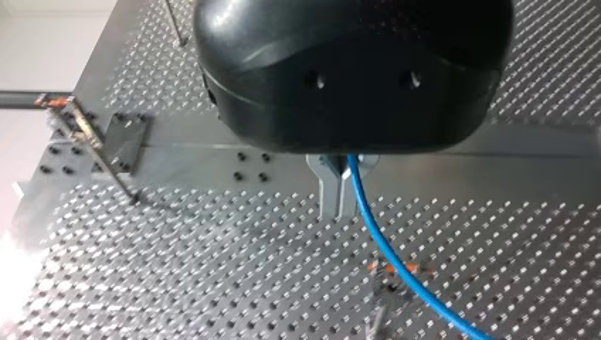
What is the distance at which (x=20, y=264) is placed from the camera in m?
0.466

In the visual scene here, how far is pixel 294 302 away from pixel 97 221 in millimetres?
246

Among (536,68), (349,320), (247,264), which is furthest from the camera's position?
(536,68)

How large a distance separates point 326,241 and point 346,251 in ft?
0.079

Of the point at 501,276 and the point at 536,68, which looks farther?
the point at 536,68

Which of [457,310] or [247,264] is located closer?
[457,310]

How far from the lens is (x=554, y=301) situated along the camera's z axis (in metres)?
0.421

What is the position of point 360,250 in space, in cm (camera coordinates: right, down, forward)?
(6.0, 7.5, 45.9)

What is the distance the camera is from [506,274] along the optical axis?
1.437ft

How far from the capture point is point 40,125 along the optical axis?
2.120 feet

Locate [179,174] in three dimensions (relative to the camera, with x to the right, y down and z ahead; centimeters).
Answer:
(-15.2, -0.5, 52.5)

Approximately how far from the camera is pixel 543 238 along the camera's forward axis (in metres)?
0.459

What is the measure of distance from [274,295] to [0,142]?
47.4 centimetres

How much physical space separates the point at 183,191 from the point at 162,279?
4.27 inches

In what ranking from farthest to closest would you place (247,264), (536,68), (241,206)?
(536,68) → (241,206) → (247,264)

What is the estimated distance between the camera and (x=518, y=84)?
589 mm

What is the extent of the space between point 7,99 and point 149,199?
33.1 centimetres

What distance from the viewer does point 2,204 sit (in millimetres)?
541

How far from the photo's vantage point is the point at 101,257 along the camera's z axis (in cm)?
46.7

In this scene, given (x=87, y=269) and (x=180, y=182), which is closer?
(x=87, y=269)

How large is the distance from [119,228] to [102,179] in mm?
77

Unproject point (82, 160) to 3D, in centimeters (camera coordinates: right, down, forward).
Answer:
(-27.7, -2.3, 54.3)

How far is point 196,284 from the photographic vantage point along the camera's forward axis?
1.459 ft
